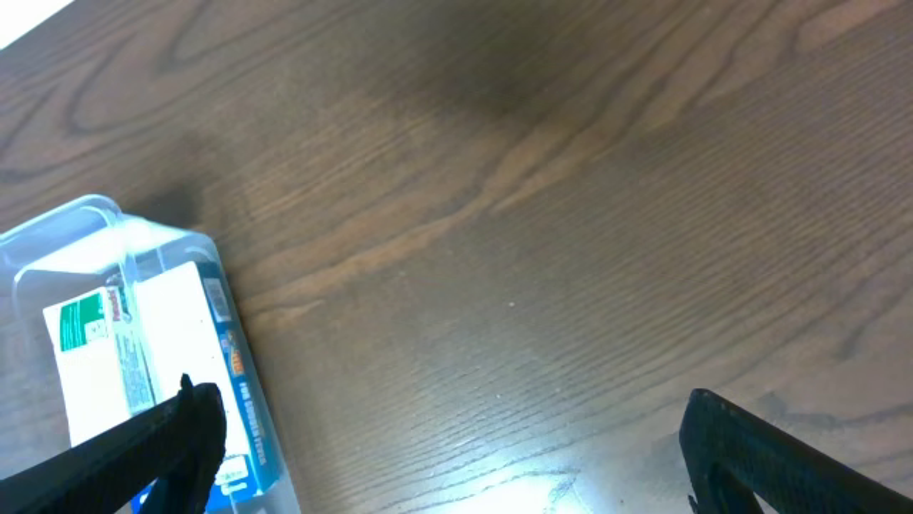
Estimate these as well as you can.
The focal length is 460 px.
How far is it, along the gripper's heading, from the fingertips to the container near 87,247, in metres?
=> 0.227
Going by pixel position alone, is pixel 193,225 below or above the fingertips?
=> above
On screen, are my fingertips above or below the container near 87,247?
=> below
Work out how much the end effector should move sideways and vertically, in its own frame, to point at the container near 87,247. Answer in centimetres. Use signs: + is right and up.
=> [-26.2, -6.0]
